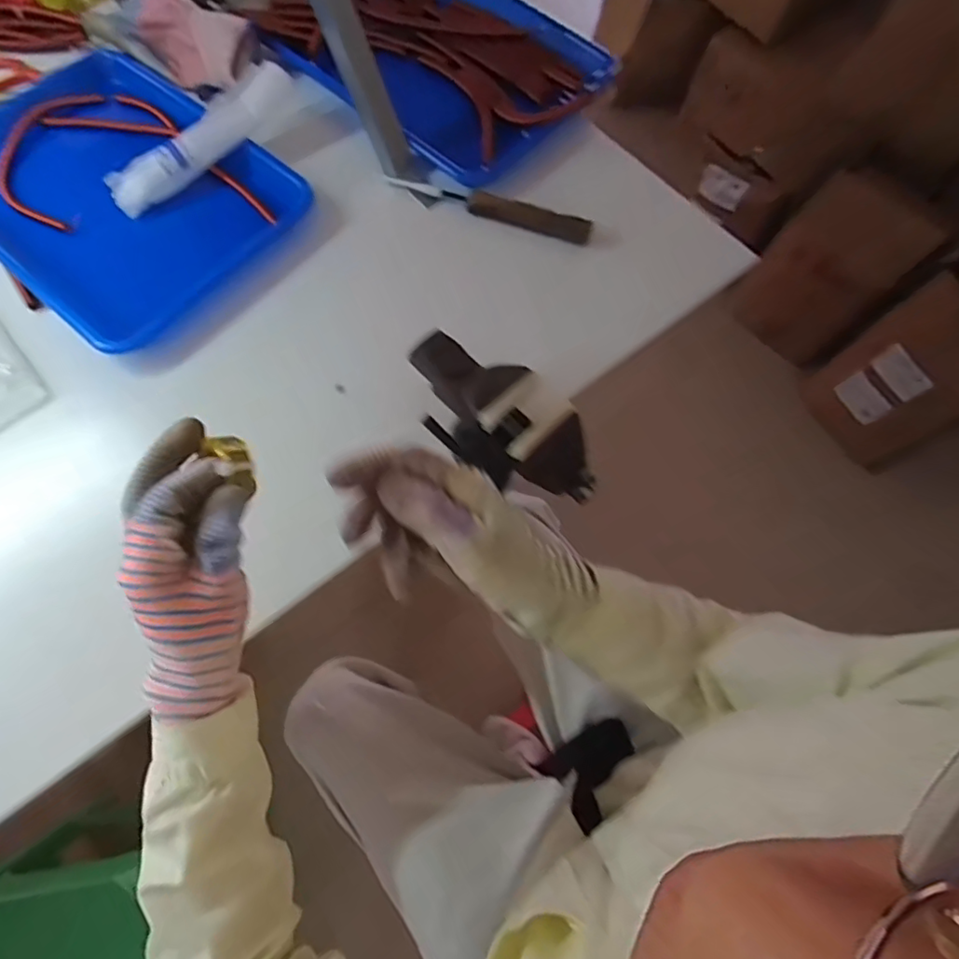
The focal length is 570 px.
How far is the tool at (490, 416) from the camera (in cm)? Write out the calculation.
Edges: (410, 351), (593, 487)
Physical span across the line of sight ≈ 17.1 cm
Span in the image = √((593 - 410)² + (487 - 351)²) = 228 px
Depth = focal length × physical span / span in the image = 570 × 17.1 / 228 = 42.8 cm
